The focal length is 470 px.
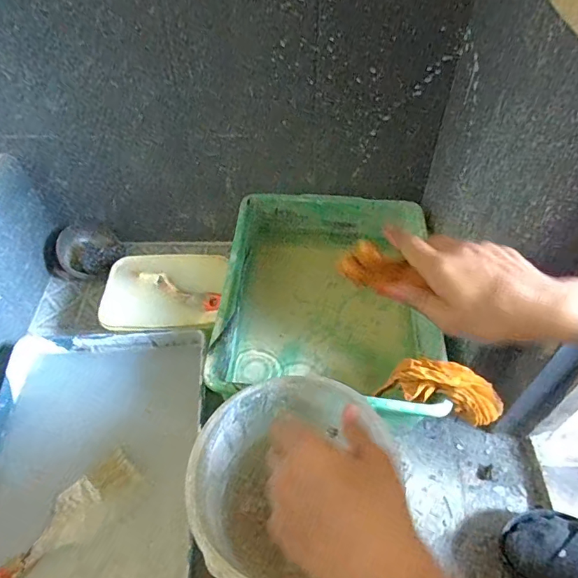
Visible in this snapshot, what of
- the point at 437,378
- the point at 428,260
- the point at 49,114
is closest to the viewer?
the point at 428,260

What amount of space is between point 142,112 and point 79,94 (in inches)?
3.62

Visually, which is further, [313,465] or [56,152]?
[56,152]

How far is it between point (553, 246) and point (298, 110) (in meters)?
0.433

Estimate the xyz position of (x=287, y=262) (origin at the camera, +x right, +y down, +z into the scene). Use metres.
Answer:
(-0.003, -0.047, 0.827)

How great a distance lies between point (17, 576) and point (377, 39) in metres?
0.803

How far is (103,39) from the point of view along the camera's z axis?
0.629 meters

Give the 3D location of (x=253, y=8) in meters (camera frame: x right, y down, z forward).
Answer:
(-0.047, -0.364, 0.605)

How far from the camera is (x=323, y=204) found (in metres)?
0.808

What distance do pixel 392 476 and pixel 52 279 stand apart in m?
0.756

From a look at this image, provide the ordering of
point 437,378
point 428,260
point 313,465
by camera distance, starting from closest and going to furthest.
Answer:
point 313,465 → point 428,260 → point 437,378

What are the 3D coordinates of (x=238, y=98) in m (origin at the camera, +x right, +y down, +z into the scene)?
(-0.076, -0.285, 0.698)

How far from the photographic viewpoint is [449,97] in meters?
0.674

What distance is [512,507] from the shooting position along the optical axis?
23.88 inches

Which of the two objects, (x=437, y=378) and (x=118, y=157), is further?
(x=118, y=157)

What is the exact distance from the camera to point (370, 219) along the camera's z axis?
81.7 centimetres

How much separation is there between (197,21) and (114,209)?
0.373 metres

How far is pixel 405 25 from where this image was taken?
2.055ft

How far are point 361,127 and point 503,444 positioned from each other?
0.516m

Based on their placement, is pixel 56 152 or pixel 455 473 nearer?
pixel 455 473

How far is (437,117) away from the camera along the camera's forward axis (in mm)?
700

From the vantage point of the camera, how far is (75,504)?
572 millimetres

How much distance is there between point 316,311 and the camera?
0.788 meters
